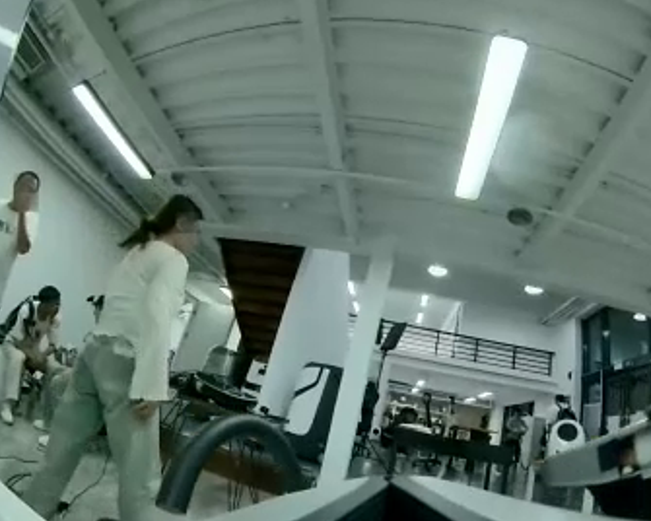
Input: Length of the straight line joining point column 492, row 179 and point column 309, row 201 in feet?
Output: 5.9ft
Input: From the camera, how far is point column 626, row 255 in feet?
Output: 7.0ft
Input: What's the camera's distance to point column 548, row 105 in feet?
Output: 5.0ft
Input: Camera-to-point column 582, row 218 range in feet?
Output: 6.8ft
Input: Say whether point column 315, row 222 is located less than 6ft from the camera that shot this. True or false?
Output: false
